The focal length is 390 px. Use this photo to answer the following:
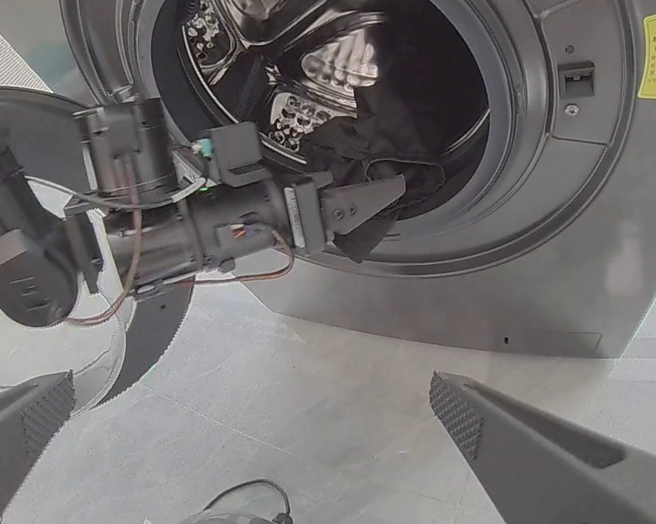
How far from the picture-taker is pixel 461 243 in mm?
382

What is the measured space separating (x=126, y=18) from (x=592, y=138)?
0.349 m

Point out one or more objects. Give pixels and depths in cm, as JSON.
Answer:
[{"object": "machine", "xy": [420, 294], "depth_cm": 48.4}]

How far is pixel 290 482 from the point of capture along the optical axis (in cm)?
59.0

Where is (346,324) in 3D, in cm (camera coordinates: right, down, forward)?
(3.2, 10.7, 67.3)

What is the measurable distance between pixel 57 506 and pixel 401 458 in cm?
74.8

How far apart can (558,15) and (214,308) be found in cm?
80.9

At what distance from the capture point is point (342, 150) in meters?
0.439

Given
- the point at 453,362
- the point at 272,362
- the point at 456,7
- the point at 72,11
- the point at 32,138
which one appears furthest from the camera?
the point at 272,362

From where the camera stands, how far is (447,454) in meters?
0.536

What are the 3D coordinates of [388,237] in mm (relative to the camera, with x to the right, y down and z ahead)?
(62, -24, 401)

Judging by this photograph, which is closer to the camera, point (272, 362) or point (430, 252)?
point (430, 252)

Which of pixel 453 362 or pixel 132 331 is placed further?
pixel 453 362

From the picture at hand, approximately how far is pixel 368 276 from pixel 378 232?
12.0 cm

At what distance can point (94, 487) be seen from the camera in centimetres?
68.1

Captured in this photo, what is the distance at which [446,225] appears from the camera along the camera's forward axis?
13.97 inches

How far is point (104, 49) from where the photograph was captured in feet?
0.899

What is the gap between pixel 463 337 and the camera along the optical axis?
560mm
